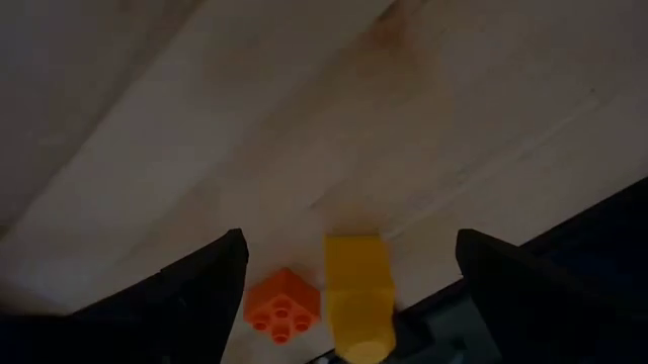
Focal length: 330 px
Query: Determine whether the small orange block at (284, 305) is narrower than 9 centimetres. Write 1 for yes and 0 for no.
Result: 1
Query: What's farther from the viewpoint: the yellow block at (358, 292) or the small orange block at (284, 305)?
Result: The small orange block.
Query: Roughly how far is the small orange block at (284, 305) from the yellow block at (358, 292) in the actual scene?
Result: 4.8 centimetres.
